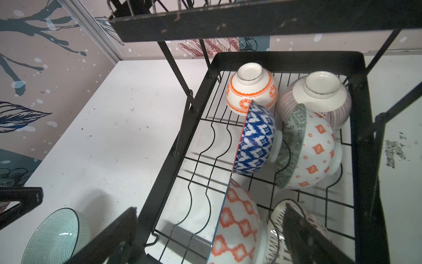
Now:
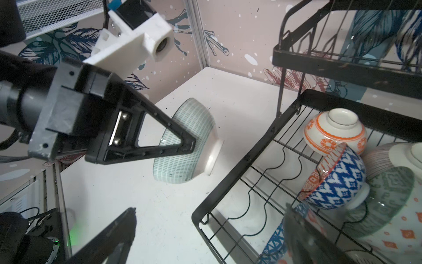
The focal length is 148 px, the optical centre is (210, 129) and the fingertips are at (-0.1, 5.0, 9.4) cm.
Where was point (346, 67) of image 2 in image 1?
[181, 19]
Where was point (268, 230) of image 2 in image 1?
[214, 214]
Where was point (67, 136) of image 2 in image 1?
out of view
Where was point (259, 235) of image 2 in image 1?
[209, 223]
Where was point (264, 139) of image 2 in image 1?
[190, 122]
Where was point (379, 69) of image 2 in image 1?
[208, 9]
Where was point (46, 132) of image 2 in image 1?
out of view
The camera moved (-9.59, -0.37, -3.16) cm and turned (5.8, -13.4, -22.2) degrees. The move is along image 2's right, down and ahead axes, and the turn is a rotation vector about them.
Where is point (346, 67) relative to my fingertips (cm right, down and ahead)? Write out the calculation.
Match in image 1: (181, 19)
Lens distortion: small
With the camera's turn undone = (181, 19) rotated by (-5.8, 13.4, 22.2) degrees = (254, 43)
Shift in x = 254 − 346 = -92 px
Pixels from centre = 254 − 210 = 44 px
Depth = (focal length × move right − pixels from centre × move ahead) ÷ shift = (148 × (-9.59) − 44 × (-3.16)) ÷ (-92) = (-1419.32 − (-139.04)) ÷ (-92) = -1280.28 ÷ (-92) = 13.9 cm
Right of the camera ≈ 12.8 cm
Down from the camera ≈ -5.5 cm
From the fingertips = (right, down, depth) − fingertips = (12.8, -5.5, 13.9) − (-0.1, 5.0, 9.4) = (12.9, -10.5, 4.5) cm
Between the fingers? no
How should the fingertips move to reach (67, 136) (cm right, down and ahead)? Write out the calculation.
Match in image 1: out of view, so can't triangulate
Estimated depth ≈ 10.0 cm
Right of the camera = (x − centre x) × depth ÷ focal length = (67 − 210) × 10.0 ÷ 148 = -9.7 cm
Down from the camera = (y − centre y) × depth ÷ focal length = (136 − 129) × 10.0 ÷ 148 = 0.5 cm
From the fingertips = (right, down, depth) − fingertips = (-9.7, 0.5, 10.0) − (-0.1, 5.0, 9.4) = (-9.6, -4.5, 0.6) cm
Between the fingers? no
